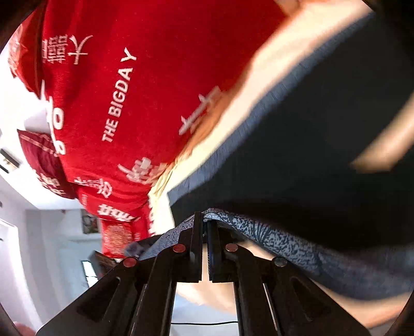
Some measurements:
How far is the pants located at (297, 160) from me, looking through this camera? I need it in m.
0.179 metres

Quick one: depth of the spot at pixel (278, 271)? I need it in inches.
2.4 inches

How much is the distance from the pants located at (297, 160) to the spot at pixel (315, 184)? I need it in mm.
39 millimetres

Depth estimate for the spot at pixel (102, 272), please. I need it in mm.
204 millimetres

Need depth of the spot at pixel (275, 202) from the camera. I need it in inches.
8.1 inches

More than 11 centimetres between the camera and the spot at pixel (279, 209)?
yep

